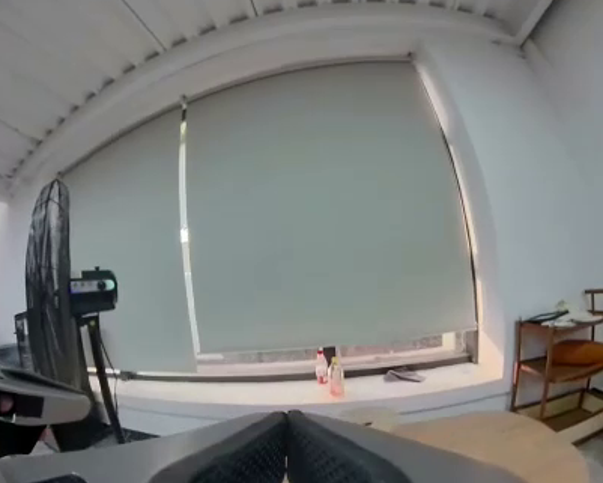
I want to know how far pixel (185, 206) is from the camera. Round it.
I'd estimate 163 cm.
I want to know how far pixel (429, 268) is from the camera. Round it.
I'd estimate 136 cm.
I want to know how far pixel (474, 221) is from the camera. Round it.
I'd estimate 134 cm.
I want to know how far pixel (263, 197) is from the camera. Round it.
I'd estimate 156 cm.
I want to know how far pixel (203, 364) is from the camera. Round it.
I'd estimate 149 cm.
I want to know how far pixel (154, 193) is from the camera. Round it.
I'd estimate 170 cm.
